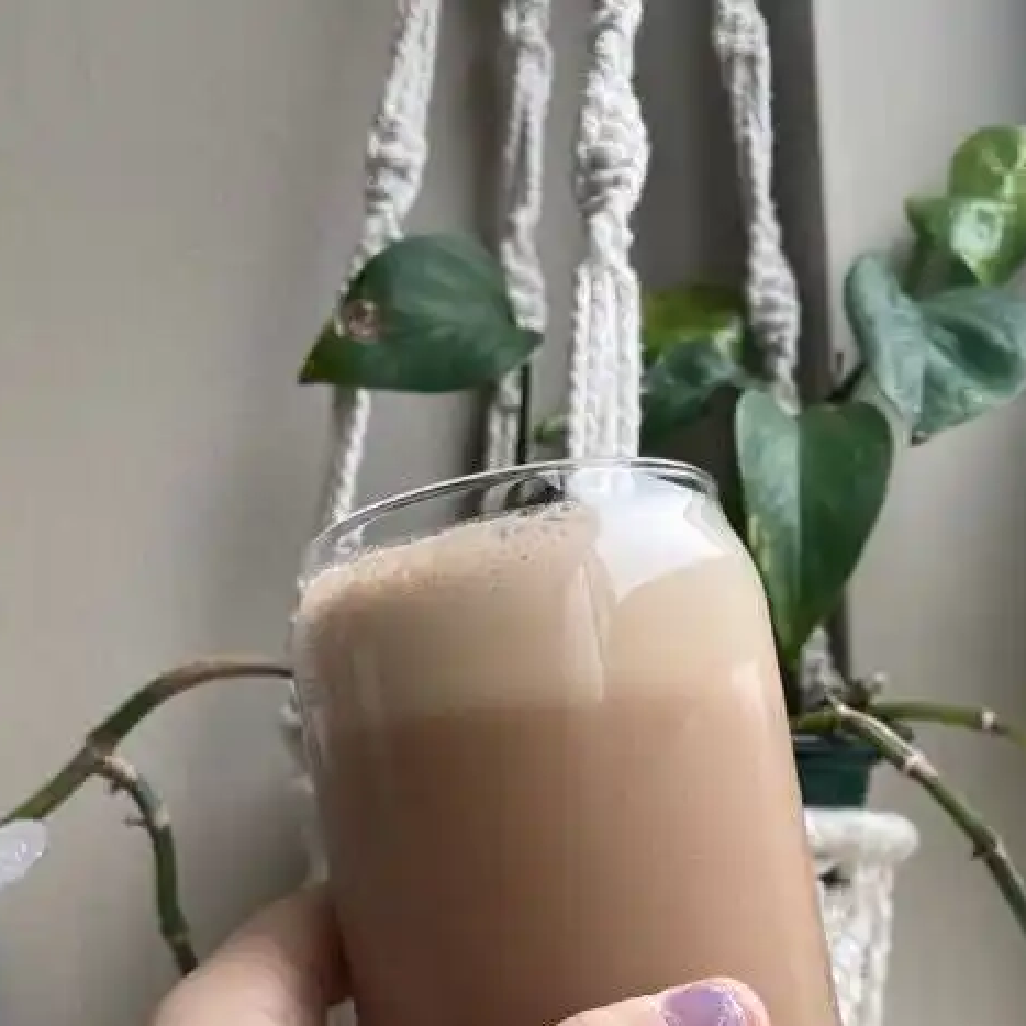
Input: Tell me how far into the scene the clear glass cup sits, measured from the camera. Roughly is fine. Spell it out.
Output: thirty-six centimetres
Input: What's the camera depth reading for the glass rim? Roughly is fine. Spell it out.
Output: thirty-seven centimetres
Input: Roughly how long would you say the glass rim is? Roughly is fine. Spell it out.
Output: six centimetres
